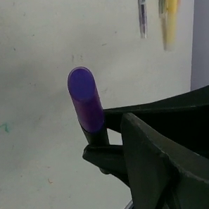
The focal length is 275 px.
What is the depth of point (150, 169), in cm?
9.8
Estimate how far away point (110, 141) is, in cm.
38.0
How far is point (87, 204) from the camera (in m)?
0.350
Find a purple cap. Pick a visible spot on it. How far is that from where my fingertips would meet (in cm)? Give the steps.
Where the fingertips would meet: at (61, 117), depth ~ 14.8 cm
Purple cap: at (86, 98), depth ~ 14.9 cm
Forward = object depth - fingertip depth = 14.9 - 14.8 = 0.1 cm
Right of the fingertips ~ 1.3 cm
Down from the fingertips ~ -1.0 cm
Distance = sqrt(forward**2 + right**2 + down**2) = sqrt(0.1**2 + 1.3**2 + (-1.0)**2) = 1.6 cm
